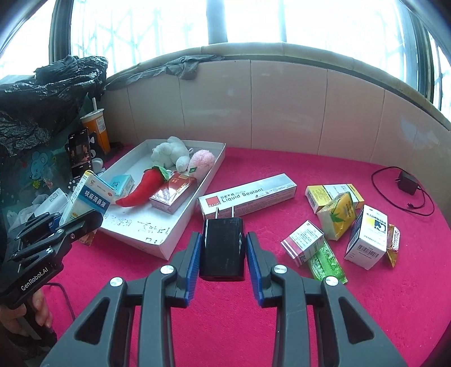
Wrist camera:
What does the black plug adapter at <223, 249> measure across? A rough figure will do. About 0.03m
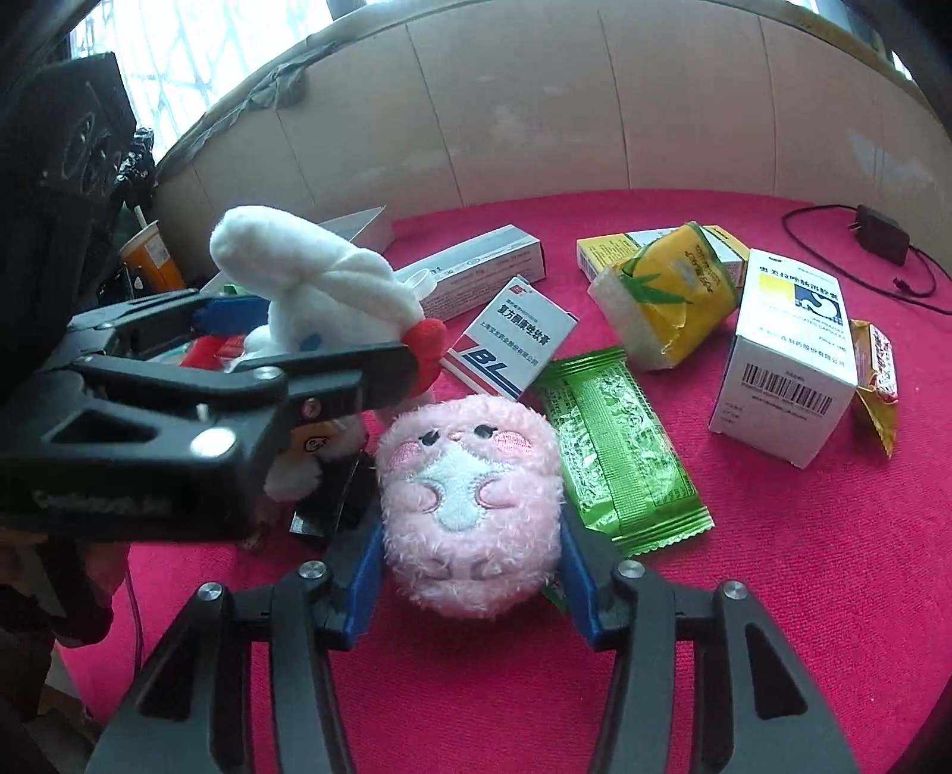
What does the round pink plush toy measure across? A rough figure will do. About 0.05m
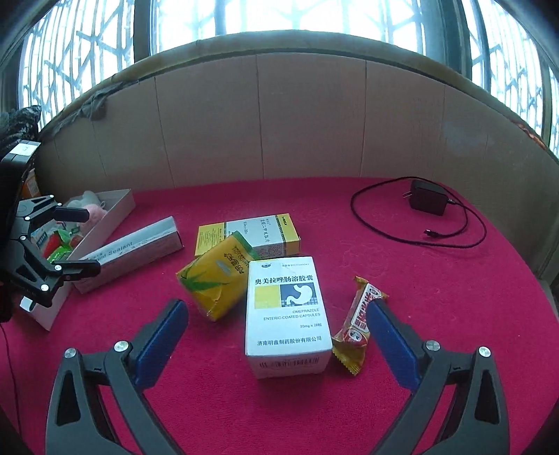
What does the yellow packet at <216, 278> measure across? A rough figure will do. About 0.05m
